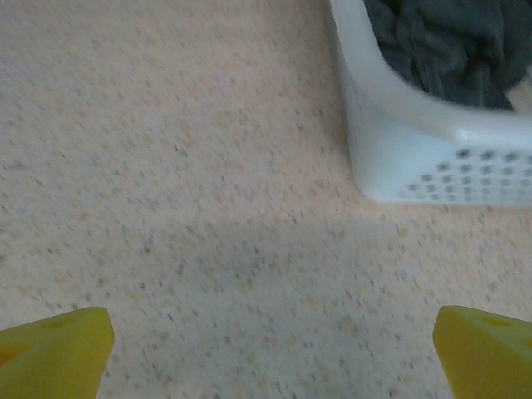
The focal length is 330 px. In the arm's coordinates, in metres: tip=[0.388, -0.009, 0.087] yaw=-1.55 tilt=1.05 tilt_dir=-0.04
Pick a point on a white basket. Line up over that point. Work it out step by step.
White basket: at (421, 149)
Going straight down, the gripper lands at: (257, 360)
Offset right in the image ≈ 0.063 m
Offset up in the image ≈ 0.070 m
Image right, in the arm's axes = (cos(yaw), sin(yaw)) = (cos(-1.55), sin(-1.55)) = (0.021, -1.000)
Image up, in the arm's axes = (-sin(yaw), cos(yaw)) = (1.000, 0.021)
Move = offset right * image right + offset up * image up = 0.063 * (0.021, -1.000) + 0.070 * (1.000, 0.021) = (0.071, -0.062) m
Target = tip + move = (0.388, -0.009) + (0.071, -0.062) = (0.459, -0.071) m
Length of the move = sqrt(0.071^2 + (-0.062)^2) = 0.094 m
Lined up to begin with (within 0.02 m)? 0.094 >= 0.02, so no
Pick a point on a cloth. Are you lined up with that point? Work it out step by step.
Cloth: at (464, 50)
Going straight down, the gripper lands at: (257, 360)
Offset right in the image ≈ 0.131 m
Offset up in the image ≈ 0.178 m
Image right, in the arm's axes = (cos(yaw), sin(yaw)) = (cos(-1.55), sin(-1.55)) = (0.021, -1.000)
Image up, in the arm's axes = (-sin(yaw), cos(yaw)) = (1.000, 0.021)
Move = offset right * image right + offset up * image up = 0.131 * (0.021, -1.000) + 0.178 * (1.000, 0.021) = (0.181, -0.127) m
Target = tip + move = (0.388, -0.009) + (0.181, -0.127) = (0.569, -0.136) m
Length of the move = sqrt(0.181^2 + (-0.127)^2) = 0.221 m
Lined up (within 0.02 m)? 0.221 >= 0.02, so no
